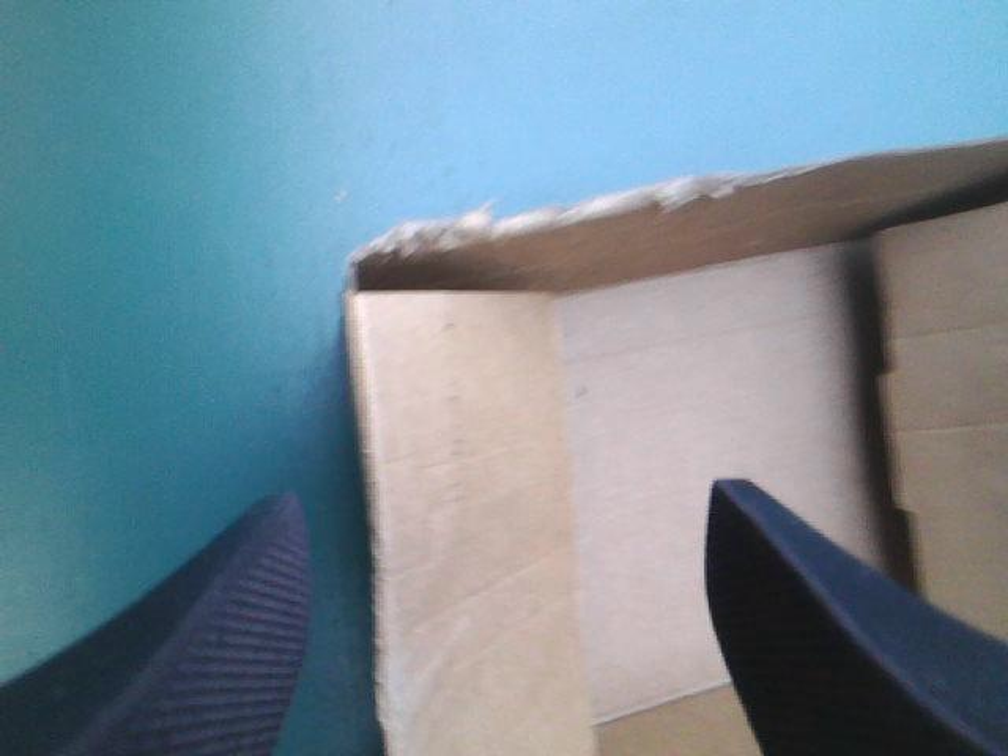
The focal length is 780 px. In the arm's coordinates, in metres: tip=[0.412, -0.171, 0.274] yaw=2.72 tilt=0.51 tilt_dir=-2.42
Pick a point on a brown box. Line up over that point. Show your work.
Brown box: pixel (561, 581)
Spot straight below the gripper: (425, 488)
Offset right in the image ≈ 0.054 m
Offset up in the image ≈ -0.039 m
Image right, in the arm's axes = (cos(yaw), sin(yaw)) = (cos(2.72), sin(2.72)) = (-0.912, 0.409)
Image up, in the arm's axes = (-sin(yaw), cos(yaw)) = (-0.409, -0.912)
Move = offset right × image right + offset up × image up = 0.054 × (-0.912, 0.409) + (-0.039) × (-0.409, -0.912) = (-0.033, 0.058) m
Goal = tip + move = (0.412, -0.171) + (-0.033, 0.058) = (0.379, -0.113) m
Length of the move = √((-0.033)² + 0.058²) = 0.067 m
Already lined up (within 0.02 m)? 0.067 ≥ 0.02, so no
